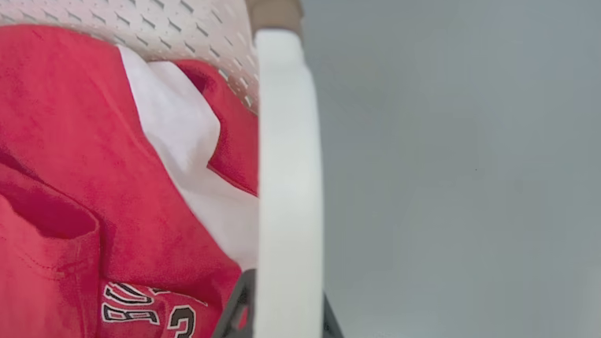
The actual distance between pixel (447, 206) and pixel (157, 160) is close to 27.5cm.
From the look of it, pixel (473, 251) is 34.2cm from the camera.
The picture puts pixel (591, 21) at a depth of 35.0cm.
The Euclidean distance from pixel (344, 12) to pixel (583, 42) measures 20.5cm.
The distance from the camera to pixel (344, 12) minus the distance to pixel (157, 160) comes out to 22.6cm.
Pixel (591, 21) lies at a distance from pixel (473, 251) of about 22.0cm.
